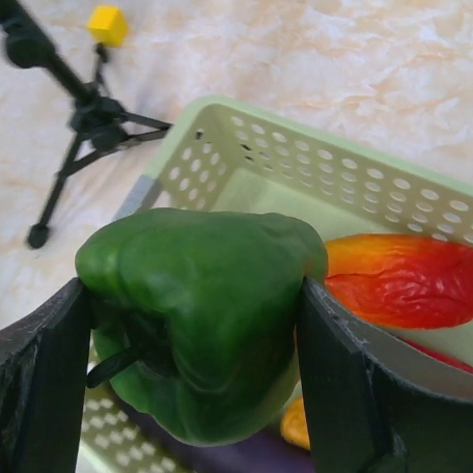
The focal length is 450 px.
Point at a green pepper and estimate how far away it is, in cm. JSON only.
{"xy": [190, 275], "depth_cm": 11.6}
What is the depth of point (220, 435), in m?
0.126
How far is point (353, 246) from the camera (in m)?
0.258
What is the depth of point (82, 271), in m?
0.134
